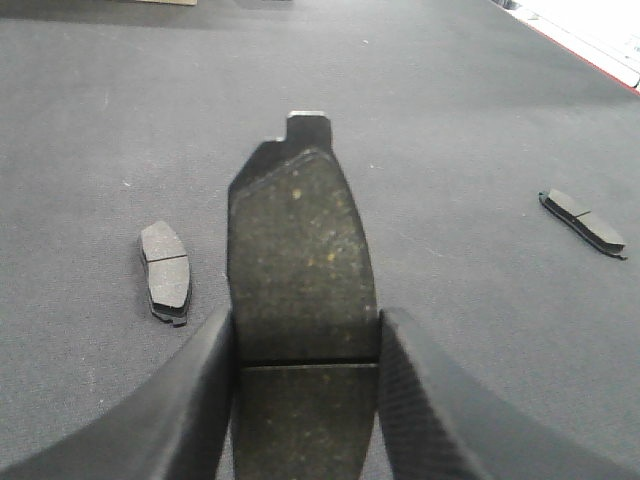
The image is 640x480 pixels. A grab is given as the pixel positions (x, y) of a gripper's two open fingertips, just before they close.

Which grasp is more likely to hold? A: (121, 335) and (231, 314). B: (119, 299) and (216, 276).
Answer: B

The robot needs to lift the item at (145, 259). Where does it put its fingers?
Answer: [[131, 276], [200, 264]]

